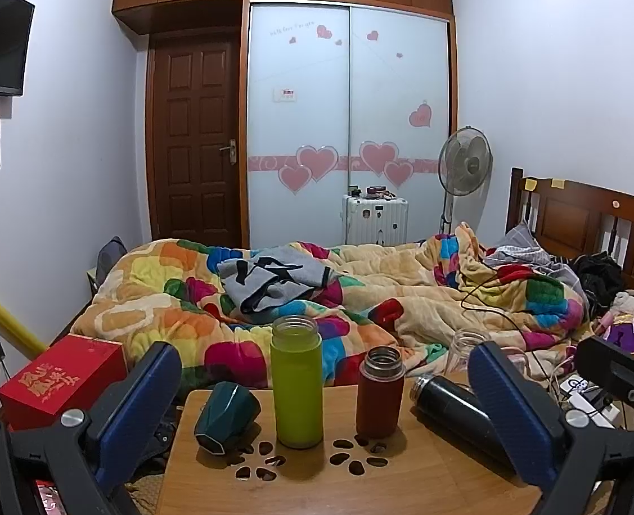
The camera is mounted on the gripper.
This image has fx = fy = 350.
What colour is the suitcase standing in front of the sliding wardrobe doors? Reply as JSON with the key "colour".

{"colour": "white"}

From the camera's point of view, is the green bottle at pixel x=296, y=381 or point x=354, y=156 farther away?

Point x=354, y=156.

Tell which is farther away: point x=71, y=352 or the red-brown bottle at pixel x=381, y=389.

Point x=71, y=352.

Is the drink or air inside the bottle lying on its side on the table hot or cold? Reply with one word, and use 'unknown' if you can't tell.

Unknown

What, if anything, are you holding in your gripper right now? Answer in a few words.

Nothing, the gripper is empty.

